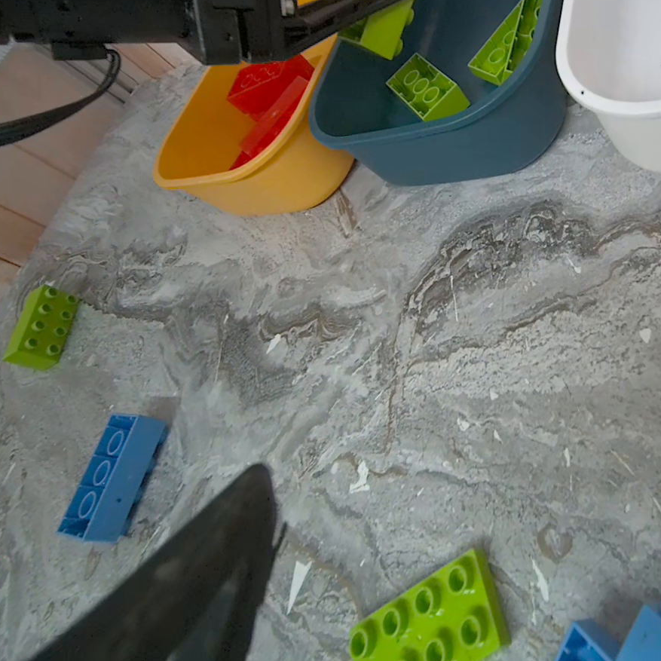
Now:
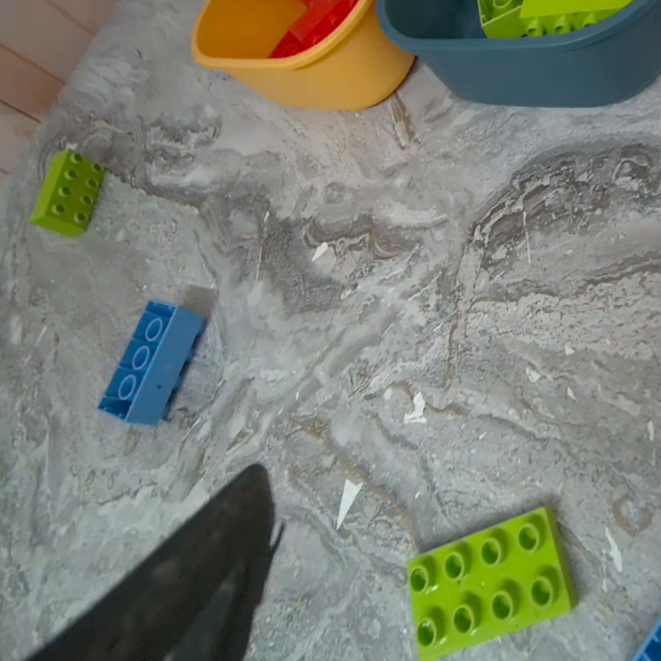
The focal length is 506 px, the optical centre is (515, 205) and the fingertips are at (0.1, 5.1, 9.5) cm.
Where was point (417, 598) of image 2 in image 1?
out of view
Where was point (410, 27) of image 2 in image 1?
[340, 129]
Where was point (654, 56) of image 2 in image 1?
[549, 124]
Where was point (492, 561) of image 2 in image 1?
[425, 610]
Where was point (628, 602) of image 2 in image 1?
[556, 630]
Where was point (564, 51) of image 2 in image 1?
[460, 128]
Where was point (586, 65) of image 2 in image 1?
[489, 137]
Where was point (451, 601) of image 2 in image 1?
[390, 660]
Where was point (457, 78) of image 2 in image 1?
[385, 166]
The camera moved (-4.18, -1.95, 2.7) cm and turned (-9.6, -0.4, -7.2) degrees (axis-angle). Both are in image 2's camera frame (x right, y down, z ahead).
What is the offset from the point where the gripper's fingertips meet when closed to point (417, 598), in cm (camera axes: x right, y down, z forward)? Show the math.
Match in image 1: out of view, so can't triangulate
Depth: about 20.6 cm
Right of the camera: about -4.0 cm
Down from the camera: about 14.9 cm
Offset = (right, down, depth) - fingertips = (-4.0, 14.9, 20.6) - (0.1, 5.1, 9.5) = (-4.1, 9.8, 11.1) cm
Between the fingers? no
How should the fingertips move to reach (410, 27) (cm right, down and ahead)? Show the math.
Match in image 1: (340, 129)
Lens distortion: small
Without the rotation = (340, 129) rotated by (9.6, 0.4, 7.2) degrees = (353, 17)
Shift in x = 353 - 410 = -57 px
Pixels from centre = 353 - 515 = -162 px
Depth = (focal length * move right - pixels from centre * move ahead) / shift = (506 * (-4.18) - (-162) * 2.7) / (-57) = (-2115.08 - (-437.4)) / (-57) = -1677.68 / (-57) = 29.4 cm
Right of the camera: about -6.1 cm
Down from the camera: about -9.7 cm
Offset = (right, down, depth) - fingertips = (-6.1, -9.7, 29.4) - (0.1, 5.1, 9.5) = (-6.2, -14.8, 19.9) cm
Between the fingers? no
